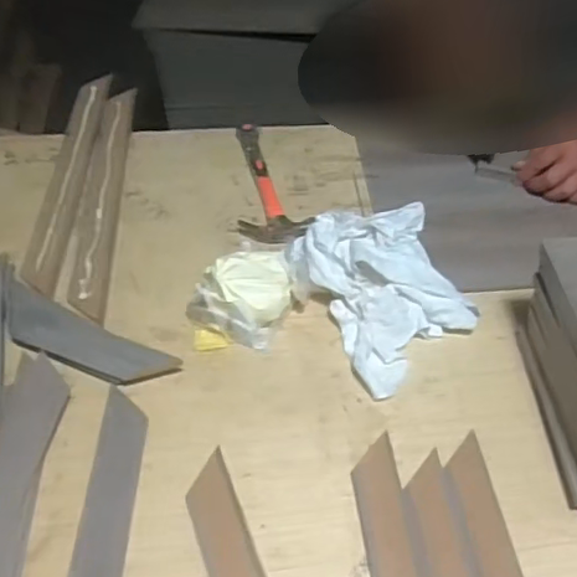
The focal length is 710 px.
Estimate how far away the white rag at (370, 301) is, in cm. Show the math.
Endpoints: (307, 227), (406, 376)
Real size ≈ 21.4 cm
Apparent size = √((406 - 307)² + (376 - 227)²) = 179 px
Depth = focal length · real size / apparent size = 710 · 21.4 / 179 = 84.9 cm
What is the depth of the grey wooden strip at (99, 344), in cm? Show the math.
Endpoints: (6, 284), (176, 372)
Real size ≈ 21.0 cm
Apparent size = √((176 - 6)² + (372 - 284)²) = 191 px
Depth = focal length · real size / apparent size = 710 · 21.0 / 191 = 78.1 cm
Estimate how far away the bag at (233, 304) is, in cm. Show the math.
Endpoints: (189, 303), (292, 303)
Real size ≈ 12.0 cm
Apparent size = 292 - 189 = 103 px
Depth = focal length · real size / apparent size = 710 · 12.0 / 103 = 82.7 cm
